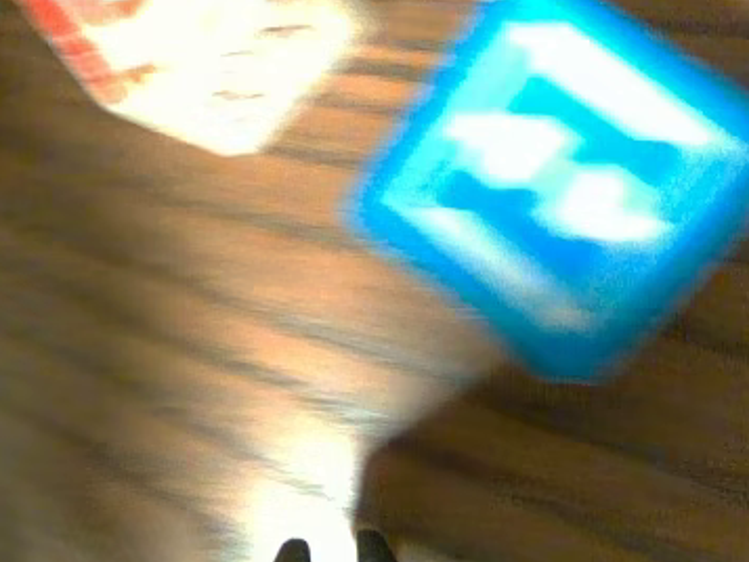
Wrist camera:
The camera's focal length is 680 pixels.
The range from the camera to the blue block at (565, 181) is 6.6 cm.
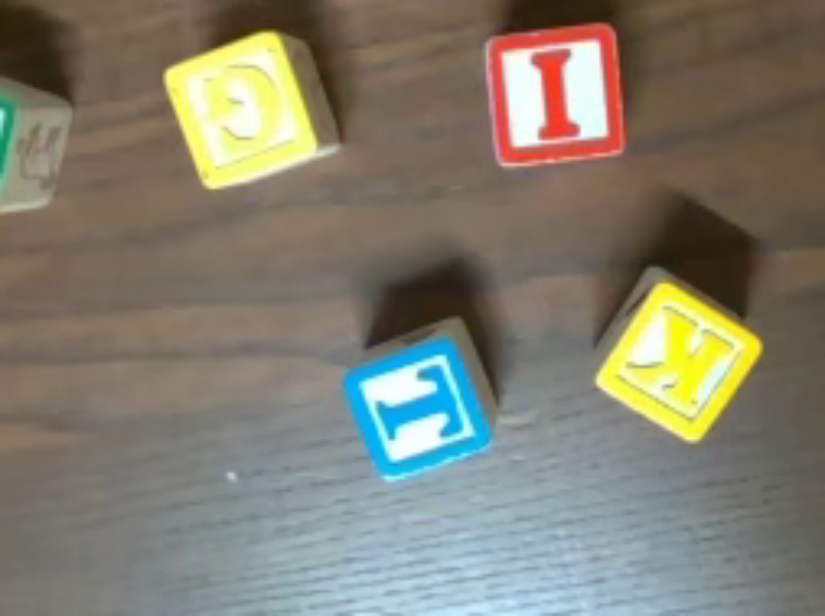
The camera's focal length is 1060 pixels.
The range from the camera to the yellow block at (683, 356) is 25.6 cm.
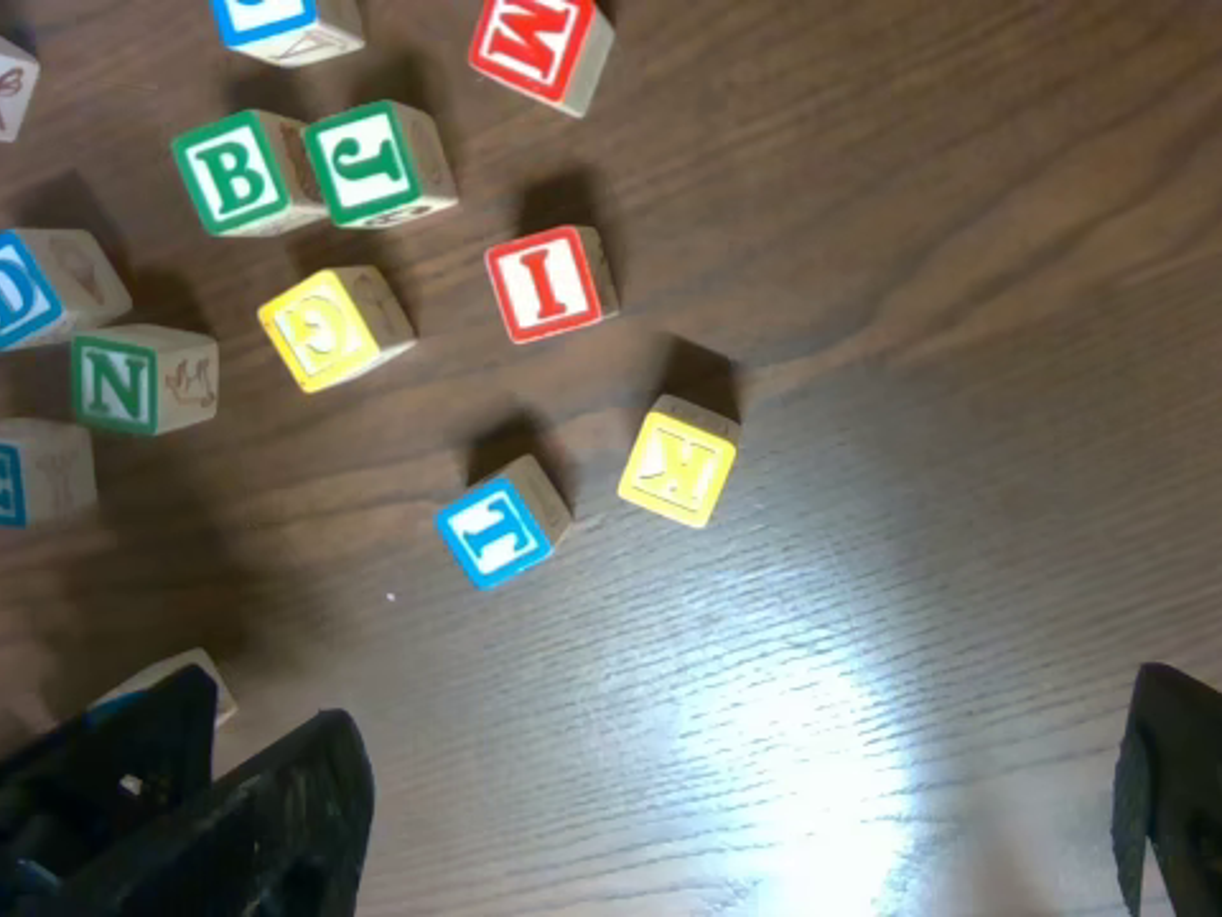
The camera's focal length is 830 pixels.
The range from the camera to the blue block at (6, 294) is 26.3 cm.
